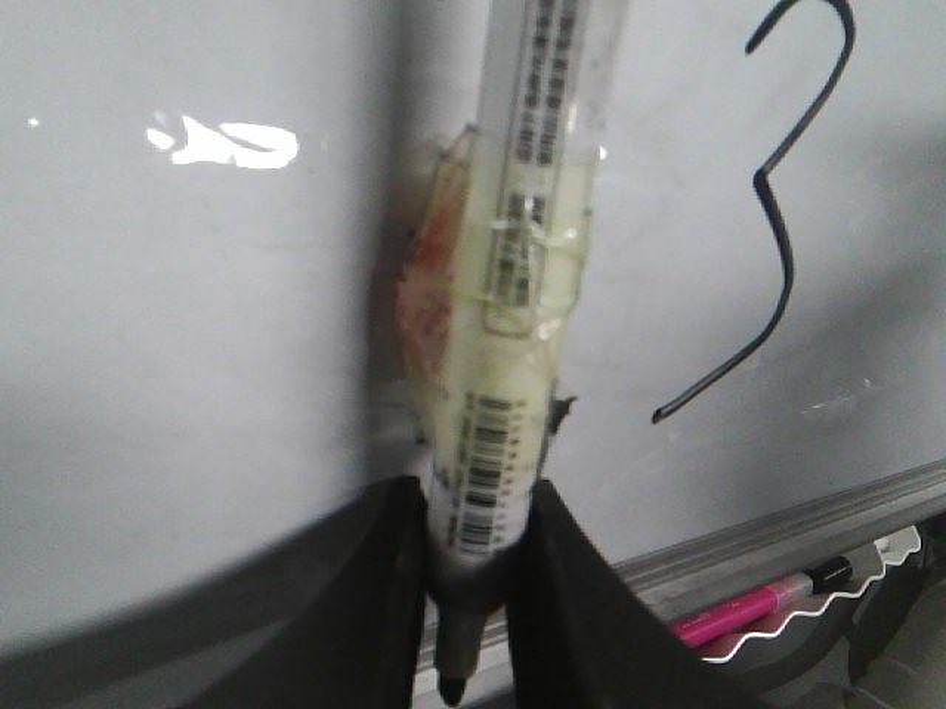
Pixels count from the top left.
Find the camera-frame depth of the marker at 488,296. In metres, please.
~0.085 m
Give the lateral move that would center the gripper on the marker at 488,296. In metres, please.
0.002 m to the right
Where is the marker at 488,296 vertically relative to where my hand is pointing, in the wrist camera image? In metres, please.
0.045 m up
